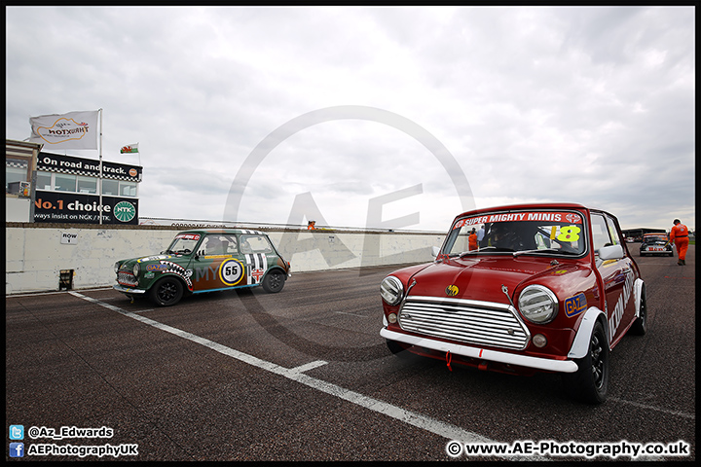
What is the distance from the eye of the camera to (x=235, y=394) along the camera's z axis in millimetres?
2992

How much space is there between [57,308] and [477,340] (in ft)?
26.4

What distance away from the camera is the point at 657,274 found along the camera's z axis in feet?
39.2

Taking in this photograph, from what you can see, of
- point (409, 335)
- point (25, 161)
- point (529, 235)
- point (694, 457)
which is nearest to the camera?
point (694, 457)

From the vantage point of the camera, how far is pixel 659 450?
2.21 metres

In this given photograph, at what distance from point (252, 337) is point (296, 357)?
1.17 meters

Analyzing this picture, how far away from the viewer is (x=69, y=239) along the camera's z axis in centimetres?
965

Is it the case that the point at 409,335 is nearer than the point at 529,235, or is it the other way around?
the point at 409,335

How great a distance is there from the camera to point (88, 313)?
650 centimetres

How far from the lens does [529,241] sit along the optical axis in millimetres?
3738

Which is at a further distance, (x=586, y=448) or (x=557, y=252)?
(x=557, y=252)

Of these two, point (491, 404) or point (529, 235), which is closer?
point (491, 404)

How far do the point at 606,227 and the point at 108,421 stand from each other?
5230 millimetres

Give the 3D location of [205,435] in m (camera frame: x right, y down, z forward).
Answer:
(-0.97, 1.36, 2.36)

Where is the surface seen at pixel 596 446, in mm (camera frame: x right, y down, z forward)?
(1564, 1354, 2230)

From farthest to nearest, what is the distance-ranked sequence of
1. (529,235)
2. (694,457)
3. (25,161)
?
(25,161), (529,235), (694,457)

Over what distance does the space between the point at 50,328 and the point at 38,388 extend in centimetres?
288

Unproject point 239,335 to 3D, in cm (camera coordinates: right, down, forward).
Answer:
(-158, 144, 496)

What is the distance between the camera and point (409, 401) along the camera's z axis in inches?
110

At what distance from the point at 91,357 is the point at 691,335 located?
7.50m

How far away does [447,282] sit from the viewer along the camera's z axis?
3.05 m

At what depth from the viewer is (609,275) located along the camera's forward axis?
3.44 metres

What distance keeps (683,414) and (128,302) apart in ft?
29.4
